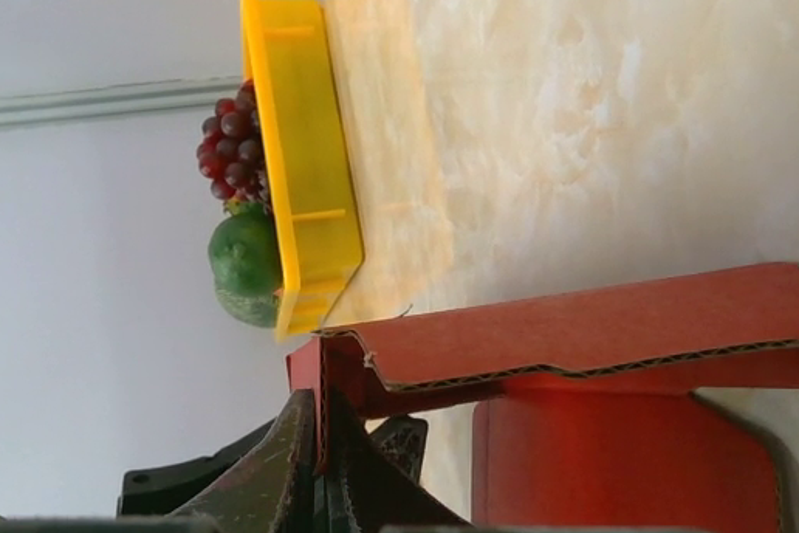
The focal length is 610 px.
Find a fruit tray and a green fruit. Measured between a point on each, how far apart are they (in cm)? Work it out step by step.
Fruit tray: at (285, 47), depth ~ 46.2 cm
Green fruit: at (243, 256), depth ~ 43.8 cm
Difference across the image ~ 16.5 cm
Depth difference = 46.2 - 43.8 = 2.4 cm
Distance = sqrt(difference across the image**2 + depth difference**2) = sqrt(16.5**2 + 2.4**2) = 16.7 cm
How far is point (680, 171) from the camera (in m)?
0.12
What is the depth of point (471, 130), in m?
0.23
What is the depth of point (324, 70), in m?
0.47
